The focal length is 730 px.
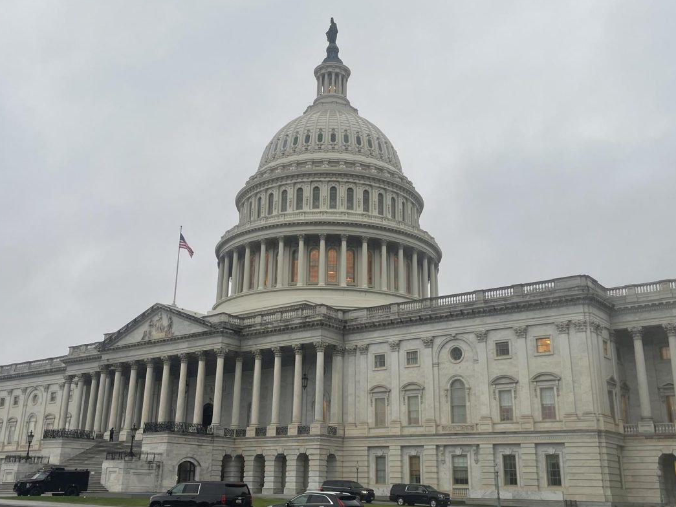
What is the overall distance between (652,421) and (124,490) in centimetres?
3958

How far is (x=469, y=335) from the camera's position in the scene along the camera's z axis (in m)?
59.7

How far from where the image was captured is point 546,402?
54.9 m

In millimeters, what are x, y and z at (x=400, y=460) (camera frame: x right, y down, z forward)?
(5078, 16908, 60302)

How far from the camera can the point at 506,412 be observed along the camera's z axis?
5663 centimetres

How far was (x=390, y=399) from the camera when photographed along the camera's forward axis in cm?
6276

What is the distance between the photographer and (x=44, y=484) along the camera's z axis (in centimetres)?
5183

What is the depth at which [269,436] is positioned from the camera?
2532 inches

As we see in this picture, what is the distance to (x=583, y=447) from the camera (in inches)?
2026

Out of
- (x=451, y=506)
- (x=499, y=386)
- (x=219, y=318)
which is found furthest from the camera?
(x=219, y=318)

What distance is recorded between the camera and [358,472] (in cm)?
6220

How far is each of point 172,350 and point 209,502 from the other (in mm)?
42118

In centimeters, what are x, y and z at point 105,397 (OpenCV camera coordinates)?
(-2453, 1522, 7782)

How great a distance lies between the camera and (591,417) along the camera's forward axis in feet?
170

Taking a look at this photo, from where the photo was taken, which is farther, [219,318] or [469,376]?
[219,318]

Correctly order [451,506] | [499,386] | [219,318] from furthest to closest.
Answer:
[219,318] → [499,386] → [451,506]

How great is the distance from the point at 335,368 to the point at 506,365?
15879 millimetres

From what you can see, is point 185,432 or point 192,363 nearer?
point 185,432

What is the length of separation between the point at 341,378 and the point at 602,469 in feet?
78.6

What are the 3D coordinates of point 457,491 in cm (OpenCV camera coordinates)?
(910, 1819, 5644)

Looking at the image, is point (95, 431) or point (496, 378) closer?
point (496, 378)

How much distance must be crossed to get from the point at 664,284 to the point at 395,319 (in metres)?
21.6

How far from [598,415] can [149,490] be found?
34311 millimetres
